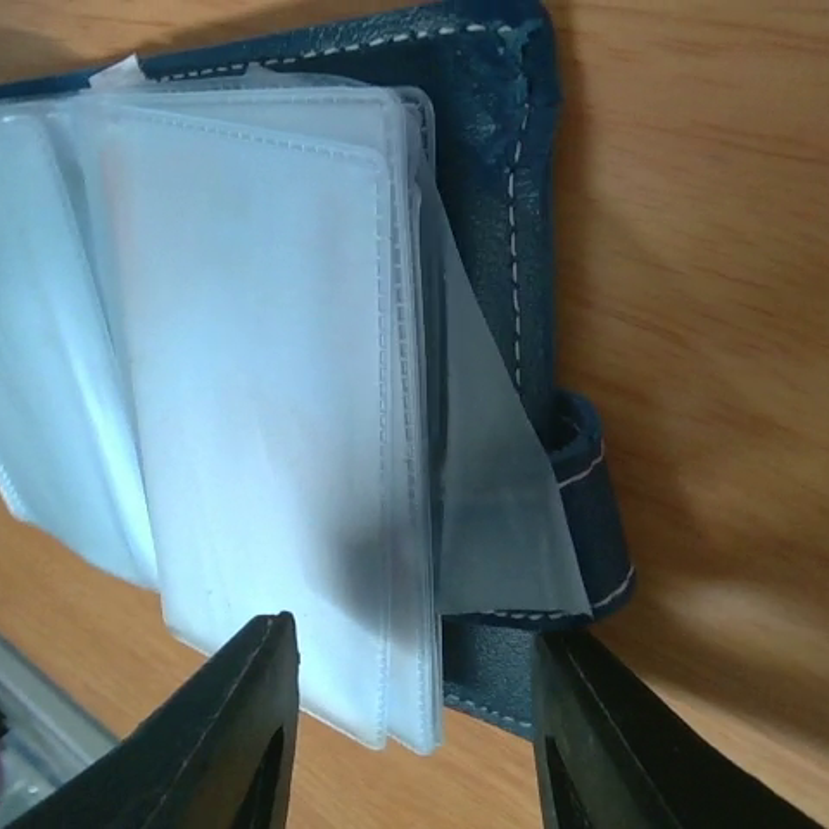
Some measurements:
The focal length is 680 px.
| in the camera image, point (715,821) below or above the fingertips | below |
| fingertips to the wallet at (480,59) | 0.07 m |
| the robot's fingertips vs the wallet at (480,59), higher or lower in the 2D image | lower |
